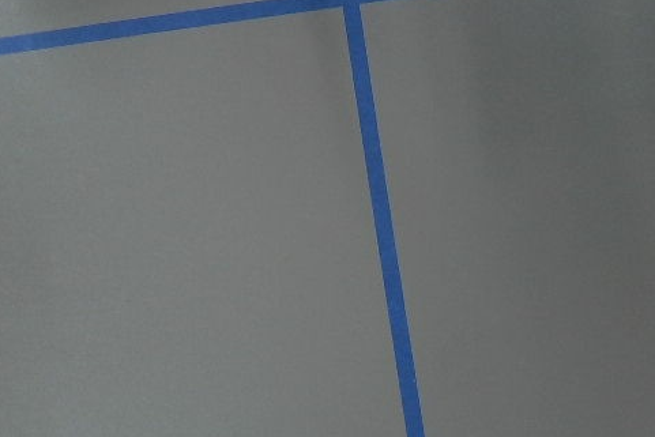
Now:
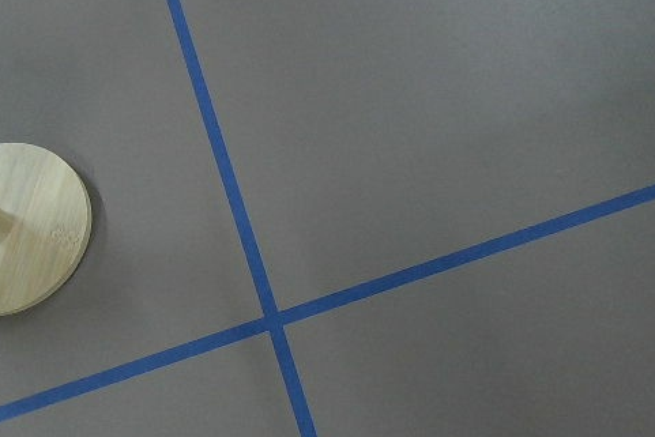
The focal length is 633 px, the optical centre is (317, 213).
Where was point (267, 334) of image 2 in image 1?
[340, 9]
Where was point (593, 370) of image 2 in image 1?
out of view
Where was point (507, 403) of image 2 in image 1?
[593, 133]
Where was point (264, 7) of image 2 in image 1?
out of view
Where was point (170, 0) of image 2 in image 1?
out of view
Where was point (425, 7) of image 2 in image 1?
out of view
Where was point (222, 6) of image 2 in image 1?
out of view
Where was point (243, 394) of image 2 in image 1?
[303, 70]
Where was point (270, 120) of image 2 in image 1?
out of view
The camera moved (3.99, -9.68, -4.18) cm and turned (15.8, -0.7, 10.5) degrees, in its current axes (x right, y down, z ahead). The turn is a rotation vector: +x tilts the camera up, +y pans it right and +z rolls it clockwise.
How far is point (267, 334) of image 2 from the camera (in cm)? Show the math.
In image 1: (340, 9)
Lens distortion: small
With the camera's turn undone = (340, 9) rotated by (-15.8, 0.7, -10.5) degrees = (326, 188)
Shift in y = 188 − 334 = -146 px
Pixels from centre = 188 − 213 = -25 px
Depth = (focal length × move down − pixels from centre × move ahead) / shift = (633 × (-9.68) − (-25) × (-4.18)) / (-146) = (-6127.44 − 104.5) / (-146) = -6231.94 / (-146) = 42.7 cm
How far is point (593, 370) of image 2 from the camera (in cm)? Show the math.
In image 1: out of view, so can't triangulate
Depth by eye ≈ 41.6 cm
